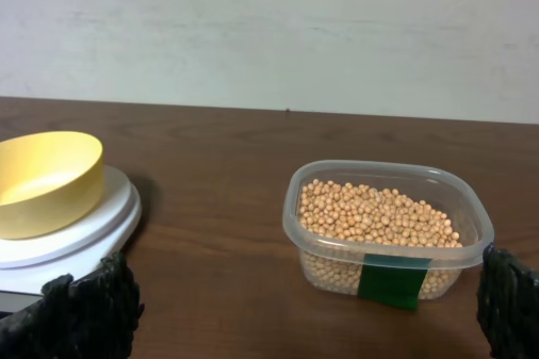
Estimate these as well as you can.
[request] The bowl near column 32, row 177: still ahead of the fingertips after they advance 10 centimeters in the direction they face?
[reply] Yes
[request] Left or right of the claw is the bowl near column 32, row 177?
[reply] Left
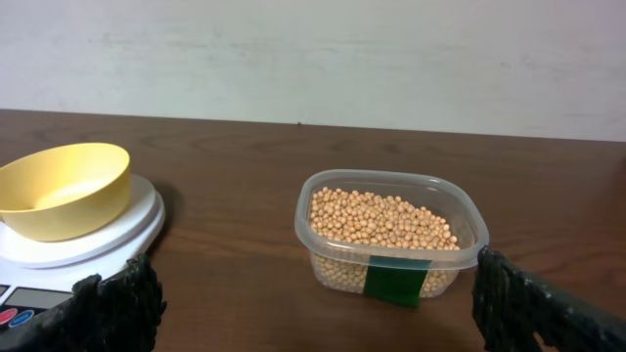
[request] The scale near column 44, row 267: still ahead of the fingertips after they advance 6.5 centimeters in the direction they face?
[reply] Yes
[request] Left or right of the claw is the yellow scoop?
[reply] Left
